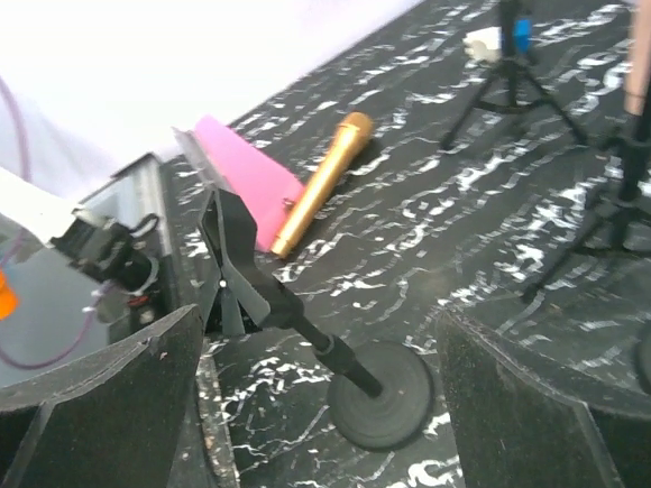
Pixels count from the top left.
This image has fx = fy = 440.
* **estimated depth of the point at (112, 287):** 70 cm.
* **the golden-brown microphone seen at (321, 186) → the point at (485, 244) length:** 23 cm.
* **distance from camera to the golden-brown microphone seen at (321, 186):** 60 cm.
